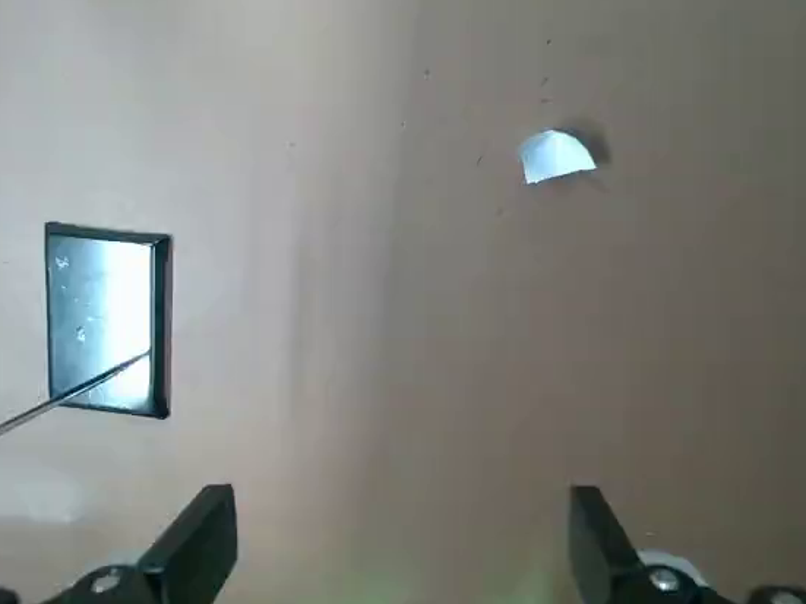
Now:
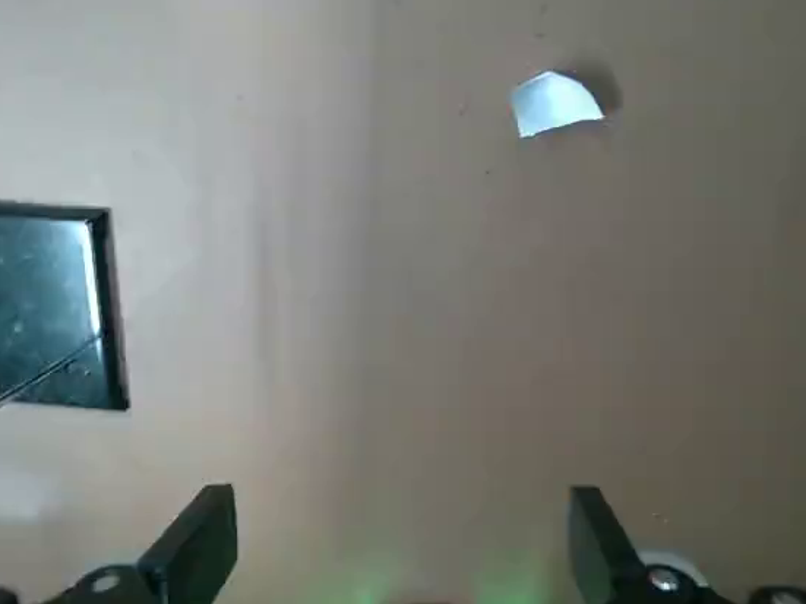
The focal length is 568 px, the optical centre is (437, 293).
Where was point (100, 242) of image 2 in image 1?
[160, 263]
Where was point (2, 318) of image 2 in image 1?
[67, 328]
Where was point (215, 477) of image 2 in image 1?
[240, 486]
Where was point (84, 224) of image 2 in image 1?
[147, 247]
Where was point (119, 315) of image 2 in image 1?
[169, 328]
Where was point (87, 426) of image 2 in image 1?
[127, 432]
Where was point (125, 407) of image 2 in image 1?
[165, 414]
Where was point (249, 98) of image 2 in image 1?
[299, 145]
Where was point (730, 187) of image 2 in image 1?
[707, 231]
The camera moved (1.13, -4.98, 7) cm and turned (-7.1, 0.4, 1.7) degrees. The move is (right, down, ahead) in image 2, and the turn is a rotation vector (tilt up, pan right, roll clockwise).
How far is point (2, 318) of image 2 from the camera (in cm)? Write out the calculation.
Same point in image 1: (67, 328)
Lens distortion: small
Without the rotation = (67, 328) rotated by (7.1, -0.4, -1.7) degrees = (62, 269)
Disparity in x = 62 - 2 = 60 px
Pixels from centre = 62 - 437 = -375 px
Depth = (focal length · move right - pixels from centre · move ahead) / disparity = (568 · 1.13 - (-375) · 7) / 60 = (641.84 - (-2625)) / 60 = 3266.84 / 60 = 54.4 cm
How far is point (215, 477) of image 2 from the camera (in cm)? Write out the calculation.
Same point in image 1: (240, 486)
Lens distortion: small
Without the rotation = (240, 486) rotated by (7.1, -0.4, -1.7) degrees = (247, 416)
Disparity in y = 416 - 477 = -61 px
Pixels from centre = 416 - 293 = 123 px
Depth = (focal length · move down - pixels from centre · move ahead) / disparity = (568 · (-4.98) - 123 · 7) / (-61) = (-2828.64 - 861) / (-61) = -3689.64 / (-61) = 60.5 cm
